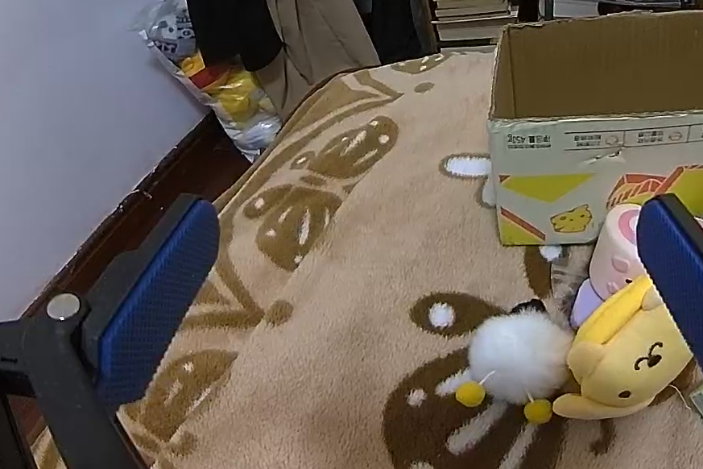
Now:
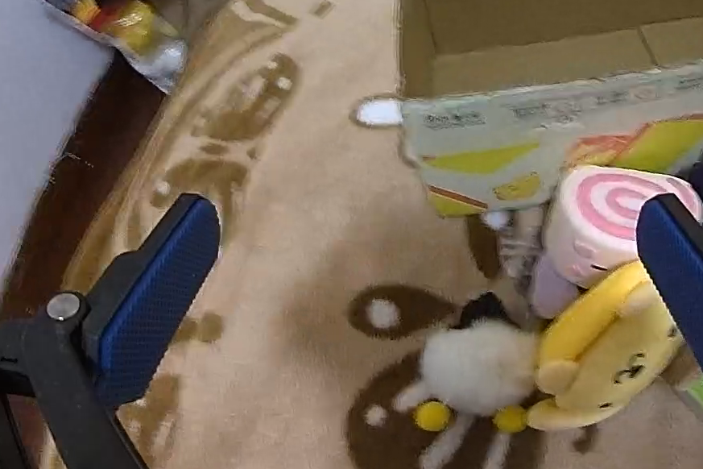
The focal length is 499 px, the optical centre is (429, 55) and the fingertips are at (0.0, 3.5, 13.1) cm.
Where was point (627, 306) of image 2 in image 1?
[648, 299]
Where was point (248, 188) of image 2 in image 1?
[337, 213]
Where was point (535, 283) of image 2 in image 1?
[576, 301]
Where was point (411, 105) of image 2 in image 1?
[497, 126]
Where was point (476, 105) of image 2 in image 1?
[546, 129]
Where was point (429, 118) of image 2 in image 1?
[509, 138]
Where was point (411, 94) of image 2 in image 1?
[498, 118]
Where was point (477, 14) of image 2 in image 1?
[554, 94]
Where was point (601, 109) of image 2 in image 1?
[642, 147]
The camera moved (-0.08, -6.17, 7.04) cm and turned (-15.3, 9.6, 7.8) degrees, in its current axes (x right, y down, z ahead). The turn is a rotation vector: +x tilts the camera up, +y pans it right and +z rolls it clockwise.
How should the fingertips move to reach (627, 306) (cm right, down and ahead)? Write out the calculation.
Match in image 1: (648, 299)
Lens distortion: large, but it mostly cancels out here
Without the rotation = (648, 299) rotated by (15.3, -9.6, -7.8) degrees = (560, 119)
Parallax in y = 119 - 306 = -187 px
Pixels from centre = 119 - 55 = 64 px
Depth = (focal length · move down - pixels from centre · move ahead) / parallax = (499 · (-6.17) - 64 · 7.04) / (-187) = (-3078.83 - 450.56) / (-187) = -3529.39 / (-187) = 18.9 cm
Right of the camera ≈ 8.8 cm
Down from the camera ≈ 11.2 cm
From the fingertips = (right, down, depth) - fingertips = (8.8, 11.2, 18.9) - (0.0, 3.5, 13.1) = (8.8, 7.7, 5.8) cm
Between the fingers? no
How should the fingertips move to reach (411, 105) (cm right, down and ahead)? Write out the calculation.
Match in image 1: (497, 126)
Lens distortion: small
Without the rotation = (497, 126) rotated by (15.3, -9.6, -7.8) degrees = (413, -12)
Parallax in y = -12 - 105 = -117 px
Pixels from centre = -12 - 55 = -67 px
Depth = (focal length · move down - pixels from centre · move ahead) / parallax = (499 · (-6.17) - (-67) · 7.04) / (-117) = (-3078.83 - (-471.68)) / (-117) = -2607.15 / (-117) = 22.3 cm
Right of the camera = (x - centre x) · depth / focal length = (411 - 429) · 22.3 / 499 = -0.8 cm
Down from the camera = (y - centre y) · depth / focal length = (105 - 55) · 22.3 / 499 = 2.2 cm
From the fingertips = (right, down, depth) - fingertips = (-0.8, 2.2, 22.3) - (0.0, 3.5, 13.1) = (-0.8, -1.3, 9.2) cm
Between the fingers? no
